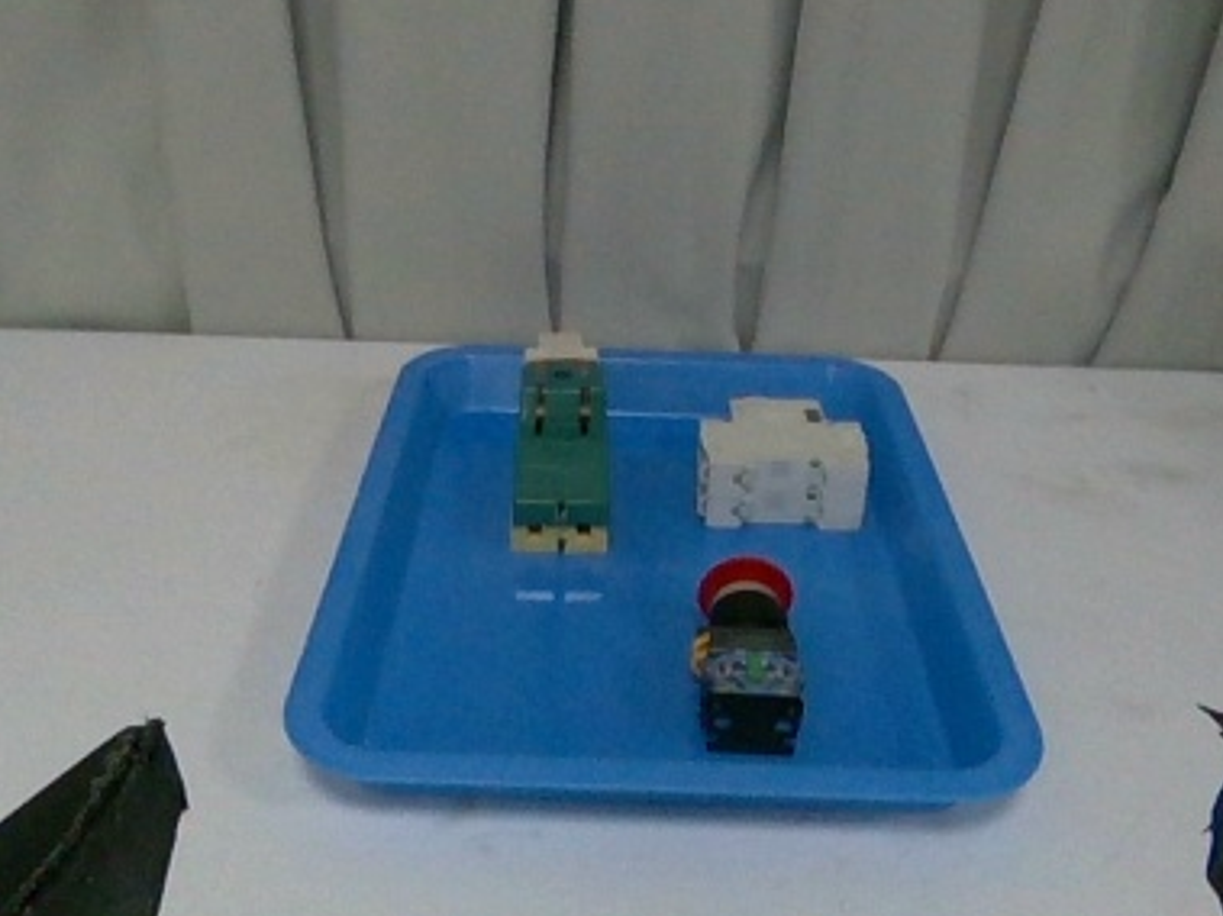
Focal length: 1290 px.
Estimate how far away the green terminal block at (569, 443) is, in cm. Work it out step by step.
Real span ~ 4.2 cm
Opposite edges: (517, 443), (608, 443)
Apparent span = 608 - 517 = 91 px
Distance from the camera = focal length * real span / apparent span = 1290 * 4.2 / 91 = 59.5 cm
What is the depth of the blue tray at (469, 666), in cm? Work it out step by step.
Real span ~ 25.7 cm
Opposite edges: (335, 565), (980, 589)
Apparent span = sqrt((980 - 335)**2 + (589 - 565)**2) = 645 px
Distance from the camera = focal length * real span / apparent span = 1290 * 25.7 / 645 = 51.4 cm
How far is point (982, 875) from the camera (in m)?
0.424
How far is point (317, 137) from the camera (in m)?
0.693
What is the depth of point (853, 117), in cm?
65.6
